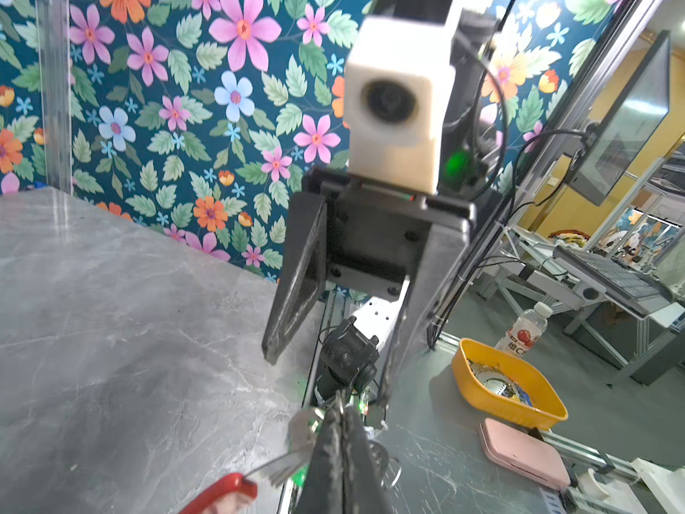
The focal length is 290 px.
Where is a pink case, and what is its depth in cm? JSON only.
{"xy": [513, 448], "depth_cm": 54.0}
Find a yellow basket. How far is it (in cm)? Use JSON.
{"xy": [539, 416], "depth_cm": 60.2}
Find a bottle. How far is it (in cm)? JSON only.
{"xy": [528, 329], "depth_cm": 75.7}
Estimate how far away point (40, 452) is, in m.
0.312
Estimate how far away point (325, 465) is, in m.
0.069
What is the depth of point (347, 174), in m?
0.175
